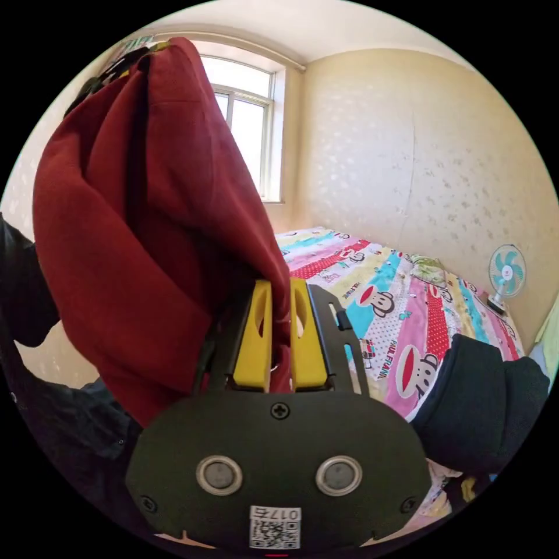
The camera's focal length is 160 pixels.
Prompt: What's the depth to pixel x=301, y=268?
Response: ~39 in

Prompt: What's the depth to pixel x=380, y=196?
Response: ~56 in

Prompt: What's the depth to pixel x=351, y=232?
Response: ~72 in

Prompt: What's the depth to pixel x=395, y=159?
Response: ~45 in

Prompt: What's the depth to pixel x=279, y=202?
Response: ~80 in

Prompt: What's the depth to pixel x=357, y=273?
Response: ~39 in

